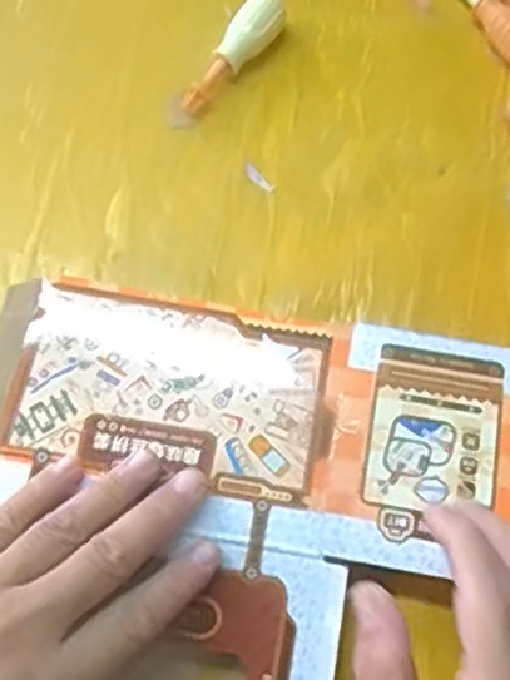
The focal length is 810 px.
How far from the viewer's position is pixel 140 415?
1.285 ft

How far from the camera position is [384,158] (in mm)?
480

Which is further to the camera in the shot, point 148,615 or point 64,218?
point 64,218

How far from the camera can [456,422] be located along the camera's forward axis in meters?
0.391

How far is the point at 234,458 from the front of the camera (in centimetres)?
38.6

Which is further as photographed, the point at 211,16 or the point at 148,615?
the point at 211,16

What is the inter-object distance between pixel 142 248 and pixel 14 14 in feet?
0.630

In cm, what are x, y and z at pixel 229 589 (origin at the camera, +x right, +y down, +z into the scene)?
(-1.1, 10.9, 36.6)

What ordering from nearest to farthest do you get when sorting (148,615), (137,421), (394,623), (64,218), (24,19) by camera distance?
(394,623) < (148,615) < (137,421) < (64,218) < (24,19)

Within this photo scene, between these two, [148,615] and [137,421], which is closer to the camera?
[148,615]

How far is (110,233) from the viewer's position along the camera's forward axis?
455mm

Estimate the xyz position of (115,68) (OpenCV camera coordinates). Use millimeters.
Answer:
(-86, -168, 498)

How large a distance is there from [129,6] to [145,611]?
37.7cm

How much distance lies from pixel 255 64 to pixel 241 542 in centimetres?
29.5

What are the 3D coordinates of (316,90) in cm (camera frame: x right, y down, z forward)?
(3.8, -15.6, 50.0)

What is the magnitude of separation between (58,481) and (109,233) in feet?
0.487

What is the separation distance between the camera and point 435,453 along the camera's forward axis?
0.386m

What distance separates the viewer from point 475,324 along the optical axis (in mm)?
440

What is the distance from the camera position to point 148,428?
38.9cm

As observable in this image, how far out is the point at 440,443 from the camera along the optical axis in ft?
1.272

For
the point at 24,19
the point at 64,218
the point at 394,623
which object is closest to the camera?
the point at 394,623

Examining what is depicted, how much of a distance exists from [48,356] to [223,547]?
0.125 metres

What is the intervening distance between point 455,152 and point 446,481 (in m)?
0.210
